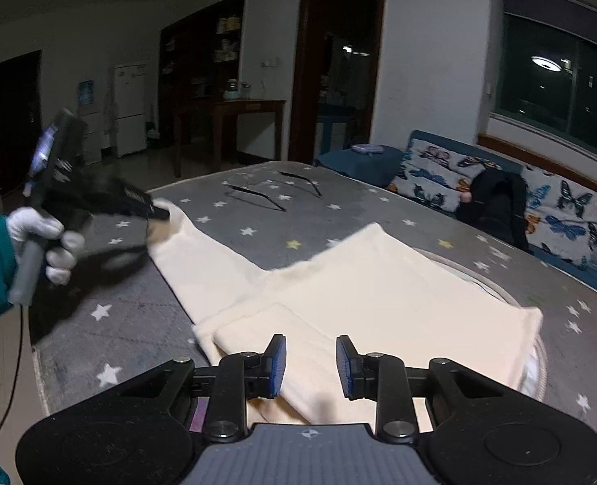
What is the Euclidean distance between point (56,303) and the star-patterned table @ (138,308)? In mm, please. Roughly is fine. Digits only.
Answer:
122
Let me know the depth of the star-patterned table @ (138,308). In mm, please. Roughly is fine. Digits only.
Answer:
283
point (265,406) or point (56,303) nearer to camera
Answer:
point (265,406)
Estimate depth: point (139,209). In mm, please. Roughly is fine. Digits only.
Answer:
278
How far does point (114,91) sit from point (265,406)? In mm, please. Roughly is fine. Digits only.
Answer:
4916
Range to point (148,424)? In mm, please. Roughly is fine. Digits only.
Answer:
49
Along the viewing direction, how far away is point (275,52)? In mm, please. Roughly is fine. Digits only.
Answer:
2540
